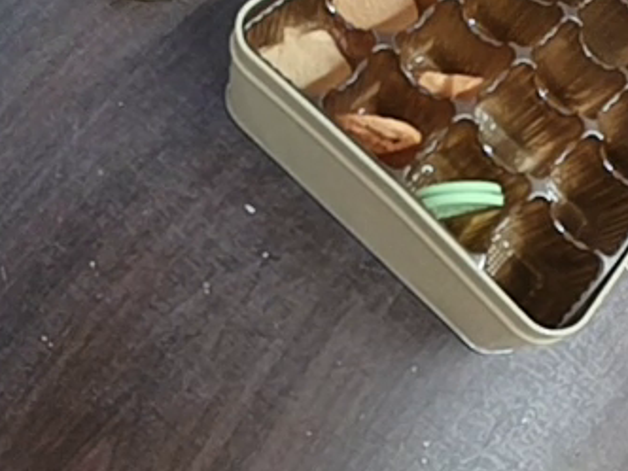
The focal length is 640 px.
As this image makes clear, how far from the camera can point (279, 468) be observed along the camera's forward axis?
247 millimetres

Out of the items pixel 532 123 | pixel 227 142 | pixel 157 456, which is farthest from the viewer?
pixel 227 142

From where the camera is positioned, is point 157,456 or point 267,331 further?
point 267,331

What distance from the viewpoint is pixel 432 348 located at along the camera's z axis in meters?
0.272

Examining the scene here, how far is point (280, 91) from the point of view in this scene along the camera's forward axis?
235 mm

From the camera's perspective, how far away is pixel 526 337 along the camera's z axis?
22.8cm

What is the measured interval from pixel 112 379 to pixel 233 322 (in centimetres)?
5.6

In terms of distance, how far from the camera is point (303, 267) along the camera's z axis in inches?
10.74

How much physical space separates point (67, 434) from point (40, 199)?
0.100 meters

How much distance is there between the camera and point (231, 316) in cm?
26.2

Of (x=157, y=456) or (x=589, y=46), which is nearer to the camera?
(x=157, y=456)

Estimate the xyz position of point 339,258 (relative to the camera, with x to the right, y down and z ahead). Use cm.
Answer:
(1.1, 1.0, 27.7)

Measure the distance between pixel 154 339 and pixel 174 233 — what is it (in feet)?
0.150

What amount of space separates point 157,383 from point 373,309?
97 mm

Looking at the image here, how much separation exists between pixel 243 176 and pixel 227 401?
0.097 m

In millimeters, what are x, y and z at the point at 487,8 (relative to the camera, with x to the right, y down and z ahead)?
(80, -110, 285)

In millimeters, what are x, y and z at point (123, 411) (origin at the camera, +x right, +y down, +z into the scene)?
(-78, 69, 244)

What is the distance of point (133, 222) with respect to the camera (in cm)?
26.6

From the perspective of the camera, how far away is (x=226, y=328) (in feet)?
0.853

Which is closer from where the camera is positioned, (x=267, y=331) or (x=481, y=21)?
(x=267, y=331)

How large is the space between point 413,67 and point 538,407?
0.534 ft

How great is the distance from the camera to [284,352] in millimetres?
261

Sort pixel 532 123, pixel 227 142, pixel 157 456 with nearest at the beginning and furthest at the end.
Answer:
pixel 157 456 → pixel 532 123 → pixel 227 142
